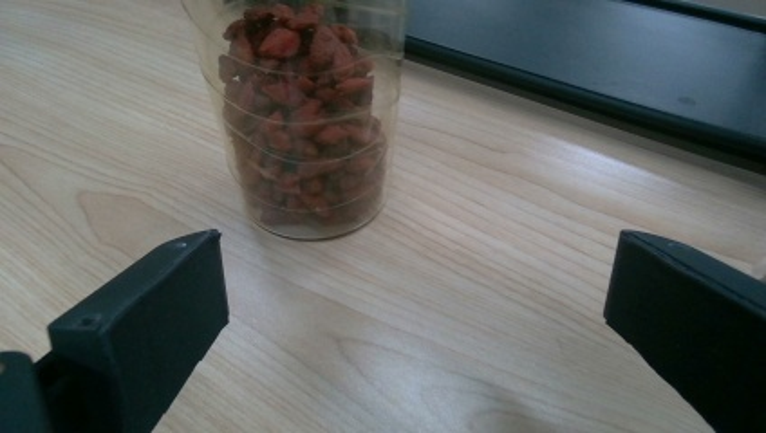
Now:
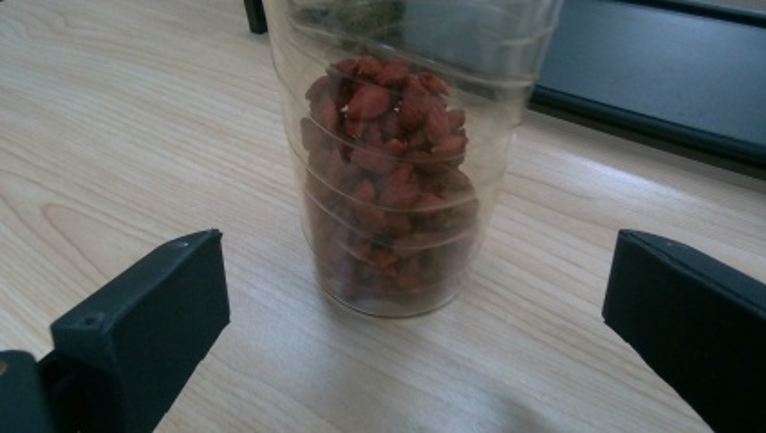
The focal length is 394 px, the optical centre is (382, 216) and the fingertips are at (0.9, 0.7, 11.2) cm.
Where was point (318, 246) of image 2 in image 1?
[240, 174]
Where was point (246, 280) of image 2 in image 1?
[181, 210]
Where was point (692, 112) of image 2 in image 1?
[606, 82]
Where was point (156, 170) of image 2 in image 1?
[105, 119]
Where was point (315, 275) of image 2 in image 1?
[242, 206]
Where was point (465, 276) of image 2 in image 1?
[377, 209]
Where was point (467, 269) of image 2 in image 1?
[378, 202]
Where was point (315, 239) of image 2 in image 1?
[237, 167]
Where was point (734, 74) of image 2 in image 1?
[652, 53]
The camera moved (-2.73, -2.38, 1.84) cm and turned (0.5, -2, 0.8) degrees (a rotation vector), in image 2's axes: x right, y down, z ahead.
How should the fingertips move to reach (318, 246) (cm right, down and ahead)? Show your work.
Same point in image 1: (240, 174)
Lens distortion: small
Without the rotation = (240, 174) rotated by (-0.5, 2, -0.8) degrees = (255, 180)
Disparity in y = 180 − 246 = -66 px
Pixels from centre = 180 − 216 = -36 px
Depth = (focal length × move down − pixels from centre × move ahead) / disparity = (394 × (-2.38) − (-36) × 1.84) / (-66) = (-937.72 − (-66.24)) / (-66) = -871.48 / (-66) = 13.2 cm
Right of the camera = (x − centre x) × depth / focal length = (318 − 382) × 13.2 / 394 = -2.1 cm
Down from the camera = (y − centre y) × depth / focal length = (246 − 216) × 13.2 / 394 = 1.0 cm
Offset = (right, down, depth) − fingertips = (-2.1, 1.0, 13.2) − (0.9, 0.7, 11.2) = (-3.0, 0.3, 2.0) cm
Between the fingers? no
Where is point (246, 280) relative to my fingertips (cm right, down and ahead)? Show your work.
Same point in image 1: (181, 210)
Lens distortion: small
Without the rotation = (181, 210) rotated by (-0.5, 2, -0.8) degrees = (198, 216)
Disparity in y = 216 − 280 = -64 px
Pixels from centre = 216 − 216 = 0 px
Depth = (focal length × move down − pixels from centre × move ahead) / disparity = (394 × (-2.38) − 0 × 1.84) / (-64) = (-937.72 − 0) / (-64) = -937.72 / (-64) = 14.7 cm
Right of the camera = (x − centre x) × depth / focal length = (246 − 382) × 14.7 / 394 = -5.1 cm
Down from the camera = (y − centre y) × depth / focal length = (280 − 216) × 14.7 / 394 = 2.4 cm
Offset = (right, down, depth) − fingertips = (-5.1, 2.4, 14.7) − (0.9, 0.7, 11.2) = (-6.0, 1.7, 3.5) cm
Between the fingers? no
